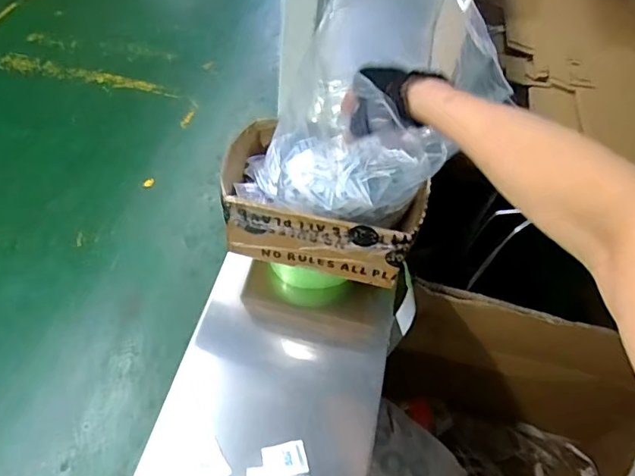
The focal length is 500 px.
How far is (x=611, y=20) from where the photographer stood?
1174 millimetres

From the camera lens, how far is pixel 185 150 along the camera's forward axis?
0.843m

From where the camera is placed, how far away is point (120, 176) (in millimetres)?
791

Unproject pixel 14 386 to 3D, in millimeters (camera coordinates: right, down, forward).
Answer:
(-350, 172, 584)

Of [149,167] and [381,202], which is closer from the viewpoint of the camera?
[381,202]

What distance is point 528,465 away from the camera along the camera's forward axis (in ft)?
4.131

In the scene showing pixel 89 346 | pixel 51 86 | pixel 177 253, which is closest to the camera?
pixel 89 346

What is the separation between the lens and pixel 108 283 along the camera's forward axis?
67.6 cm

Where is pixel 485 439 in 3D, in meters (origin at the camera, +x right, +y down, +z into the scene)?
(0.424, 0.508, 1.254)

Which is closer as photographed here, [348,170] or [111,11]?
[348,170]

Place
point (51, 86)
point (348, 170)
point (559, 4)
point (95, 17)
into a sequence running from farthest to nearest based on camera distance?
point (559, 4) → point (95, 17) → point (51, 86) → point (348, 170)

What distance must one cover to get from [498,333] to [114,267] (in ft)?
2.384

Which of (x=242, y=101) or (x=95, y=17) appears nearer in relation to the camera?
(x=242, y=101)

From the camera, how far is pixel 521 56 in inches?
41.10

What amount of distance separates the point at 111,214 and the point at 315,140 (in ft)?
1.152

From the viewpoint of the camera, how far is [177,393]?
561 millimetres

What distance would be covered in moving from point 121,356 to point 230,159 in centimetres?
27.6

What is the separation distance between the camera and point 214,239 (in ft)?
2.417

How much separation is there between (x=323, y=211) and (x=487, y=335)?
0.614 meters

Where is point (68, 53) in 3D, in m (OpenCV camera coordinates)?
(-0.480, -0.356, 0.970)

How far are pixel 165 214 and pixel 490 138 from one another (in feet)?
1.781

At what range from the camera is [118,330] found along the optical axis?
63.5cm

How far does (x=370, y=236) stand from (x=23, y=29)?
882 millimetres
